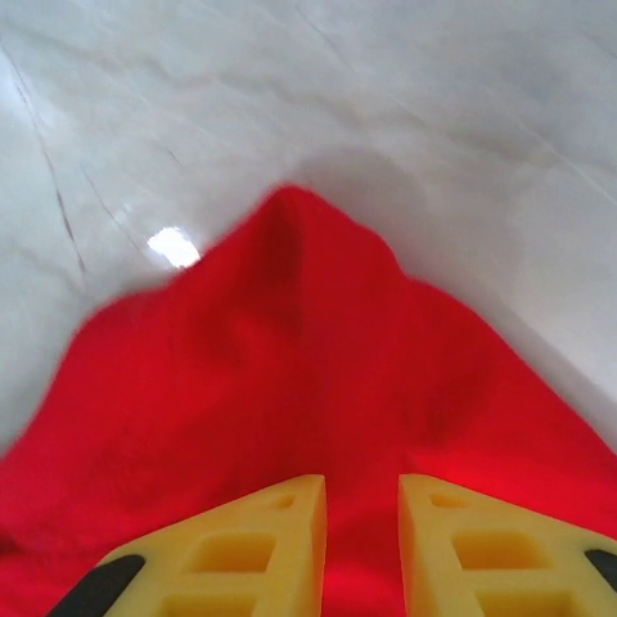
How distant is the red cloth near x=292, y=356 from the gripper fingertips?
The gap is 3.3 centimeters.

